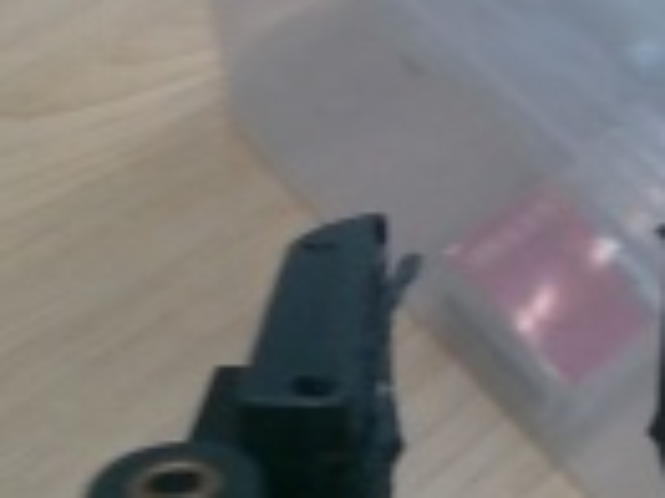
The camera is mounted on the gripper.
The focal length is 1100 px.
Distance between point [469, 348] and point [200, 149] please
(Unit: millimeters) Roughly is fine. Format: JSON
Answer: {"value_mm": 87}
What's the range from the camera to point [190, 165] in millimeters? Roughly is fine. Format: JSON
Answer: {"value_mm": 275}
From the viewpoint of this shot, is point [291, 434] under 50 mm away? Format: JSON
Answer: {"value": false}
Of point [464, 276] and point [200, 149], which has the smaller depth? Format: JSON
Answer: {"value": "point [464, 276]"}
